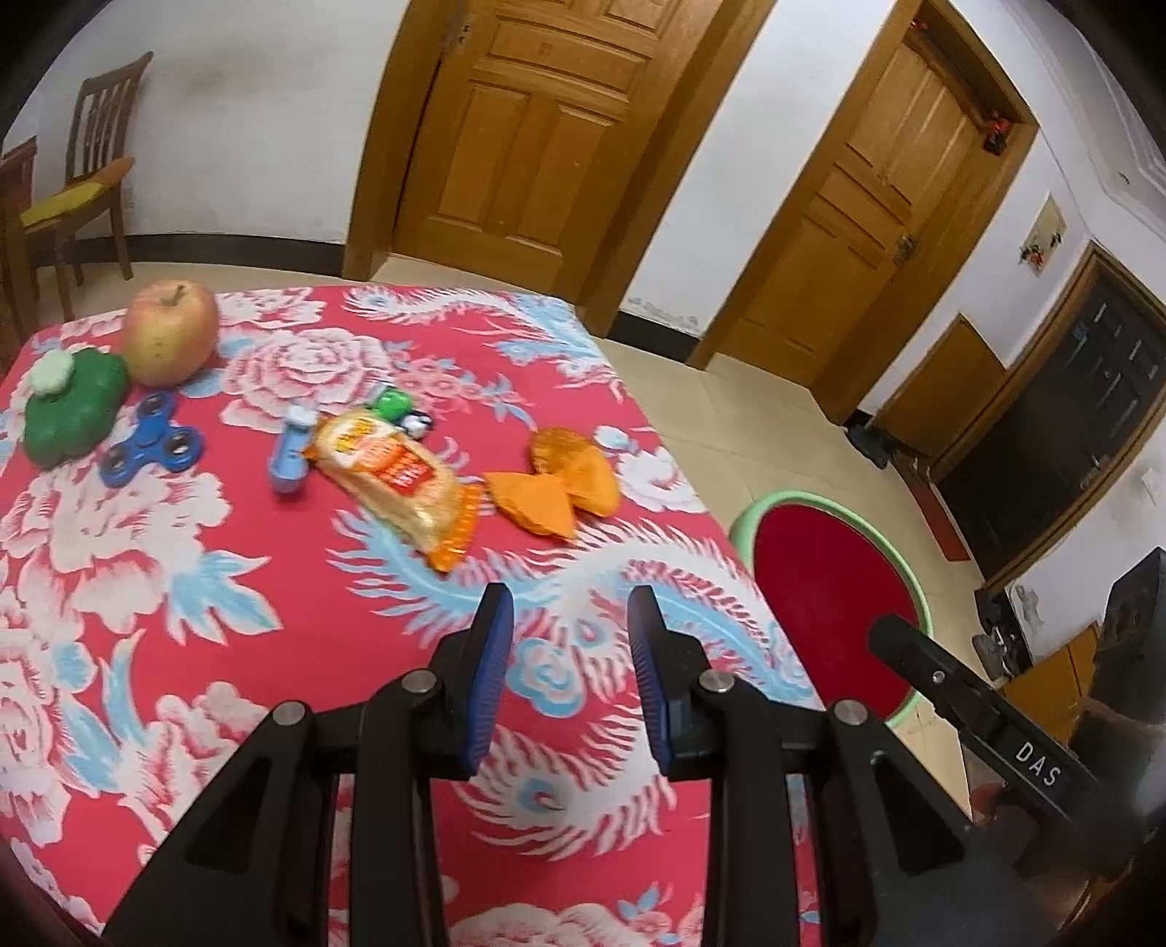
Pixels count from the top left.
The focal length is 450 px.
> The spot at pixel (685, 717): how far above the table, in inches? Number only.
4.5
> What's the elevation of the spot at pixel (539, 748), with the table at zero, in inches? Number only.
0.0
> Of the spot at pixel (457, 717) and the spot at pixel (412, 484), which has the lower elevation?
spot at pixel (412, 484)
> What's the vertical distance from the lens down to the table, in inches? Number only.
7.3
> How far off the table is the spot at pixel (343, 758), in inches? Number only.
3.7
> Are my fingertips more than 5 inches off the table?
No
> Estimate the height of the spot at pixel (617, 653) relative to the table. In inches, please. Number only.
0.0
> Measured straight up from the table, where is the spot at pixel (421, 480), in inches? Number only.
0.8
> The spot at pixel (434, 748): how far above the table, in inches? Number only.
4.1
